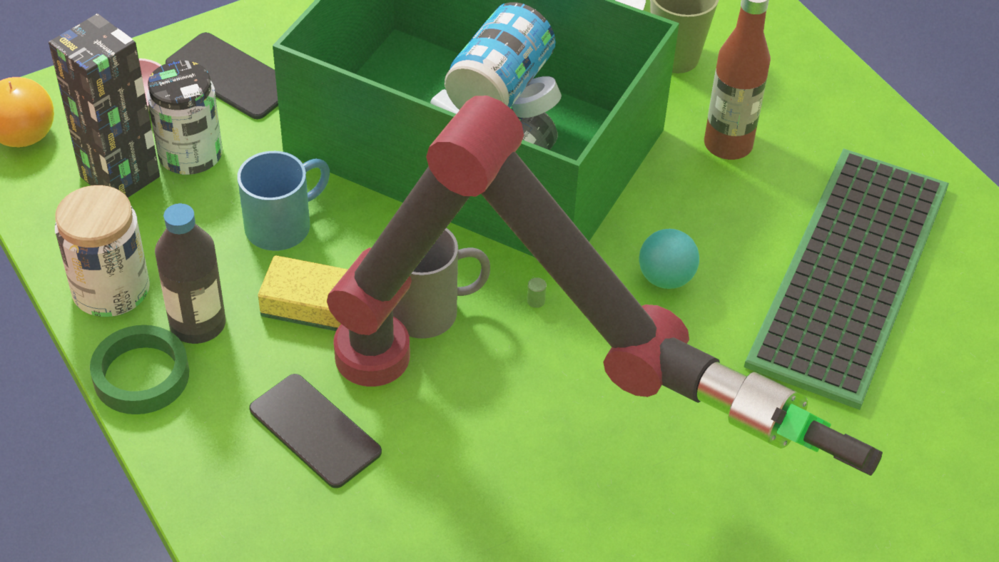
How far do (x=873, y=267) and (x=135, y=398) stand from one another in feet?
2.69

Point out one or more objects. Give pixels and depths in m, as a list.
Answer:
- keyboard [848, 279]: 1.870 m
- jar [184, 117]: 1.886 m

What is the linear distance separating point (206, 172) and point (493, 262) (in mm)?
362

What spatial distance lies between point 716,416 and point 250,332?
508 millimetres

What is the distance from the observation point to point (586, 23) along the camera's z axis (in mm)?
1968

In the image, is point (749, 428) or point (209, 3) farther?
point (209, 3)

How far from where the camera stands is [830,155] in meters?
2.02

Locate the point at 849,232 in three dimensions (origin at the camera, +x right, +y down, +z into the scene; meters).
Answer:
(0.400, -0.055, 1.915)

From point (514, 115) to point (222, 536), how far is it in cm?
52.2

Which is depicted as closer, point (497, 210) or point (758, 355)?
point (497, 210)

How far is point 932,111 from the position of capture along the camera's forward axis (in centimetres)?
335.0

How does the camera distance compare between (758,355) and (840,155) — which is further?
(840,155)

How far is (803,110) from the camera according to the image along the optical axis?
2064 millimetres

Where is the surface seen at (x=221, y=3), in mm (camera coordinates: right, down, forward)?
(-581, -580, 3500)

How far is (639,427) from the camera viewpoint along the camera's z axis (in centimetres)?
174.7

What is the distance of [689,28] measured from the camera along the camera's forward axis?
203.3 centimetres

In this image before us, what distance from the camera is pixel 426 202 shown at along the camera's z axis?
1.52 meters

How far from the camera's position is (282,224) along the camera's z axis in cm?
186.0
